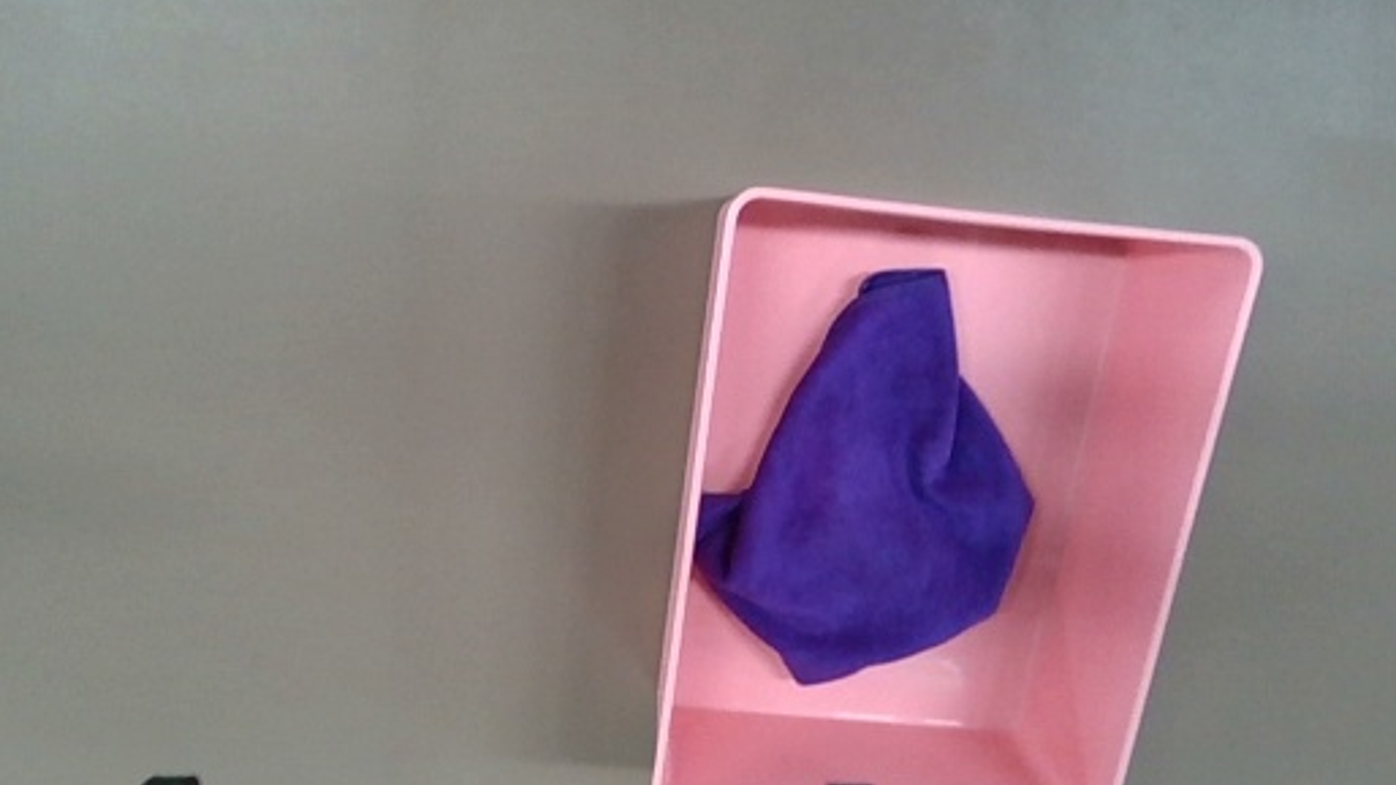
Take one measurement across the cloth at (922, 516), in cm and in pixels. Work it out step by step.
True size: about 16.0 cm
Edge pixels: (783, 412), (1009, 581)
Apparent size = sqrt((1009 - 783)^2 + (581 - 412)^2) = 282 px
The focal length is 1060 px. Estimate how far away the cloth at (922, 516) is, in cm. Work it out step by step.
Distance = focal length * true size / apparent size = 1060 * 16.0 / 282 = 60.1 cm
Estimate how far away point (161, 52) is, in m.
0.532
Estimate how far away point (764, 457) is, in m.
0.587
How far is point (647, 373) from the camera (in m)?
0.578
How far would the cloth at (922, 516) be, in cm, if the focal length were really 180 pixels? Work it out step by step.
Distance = focal length * true size / apparent size = 180 * 16.0 / 282 = 10.2 cm
